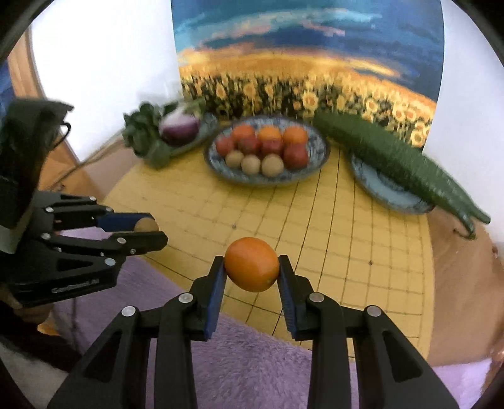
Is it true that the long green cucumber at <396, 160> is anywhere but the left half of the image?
yes

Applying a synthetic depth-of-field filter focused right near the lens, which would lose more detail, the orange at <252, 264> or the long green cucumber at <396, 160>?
the long green cucumber

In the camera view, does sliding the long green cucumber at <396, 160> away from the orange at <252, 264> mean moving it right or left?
right

